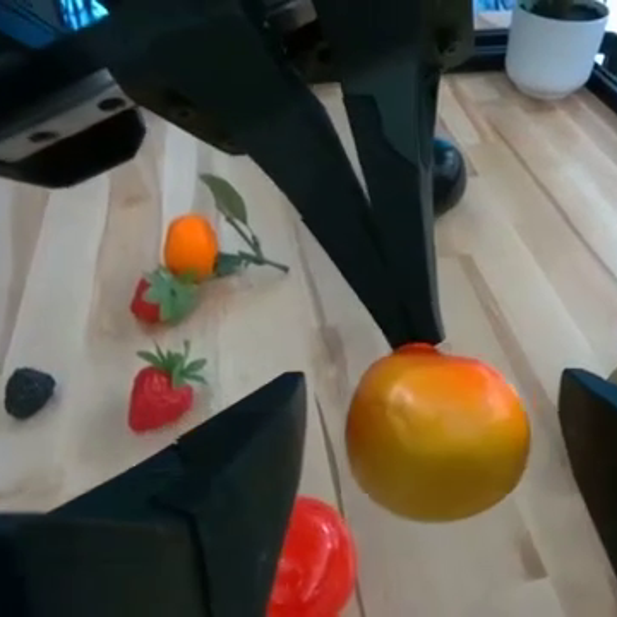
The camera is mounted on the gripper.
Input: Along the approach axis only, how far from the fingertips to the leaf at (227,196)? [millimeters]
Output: 279 millimeters
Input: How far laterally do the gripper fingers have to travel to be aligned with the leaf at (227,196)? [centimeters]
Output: 12.2 centimeters left
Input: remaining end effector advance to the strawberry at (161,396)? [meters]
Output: 0.157 meters
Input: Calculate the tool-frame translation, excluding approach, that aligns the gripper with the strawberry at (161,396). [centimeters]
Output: 13.0 centimeters left / 9.0 centimeters down
